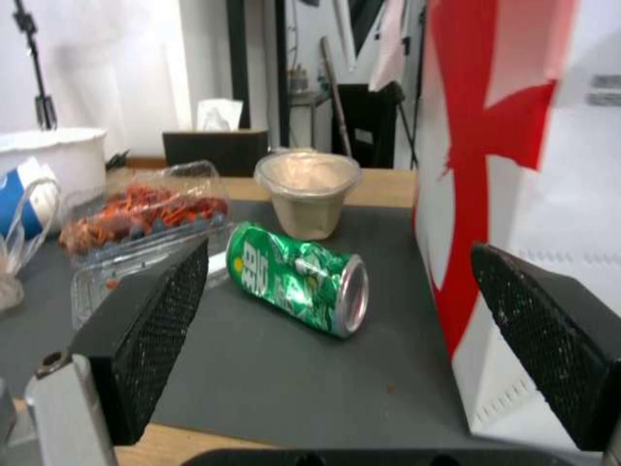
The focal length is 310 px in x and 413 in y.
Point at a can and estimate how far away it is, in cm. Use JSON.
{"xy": [317, 283], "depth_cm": 29.3}
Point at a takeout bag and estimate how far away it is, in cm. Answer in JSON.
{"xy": [518, 140], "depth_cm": 16.0}
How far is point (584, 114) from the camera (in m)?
0.148
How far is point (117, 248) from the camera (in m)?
0.399
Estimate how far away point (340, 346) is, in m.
0.290
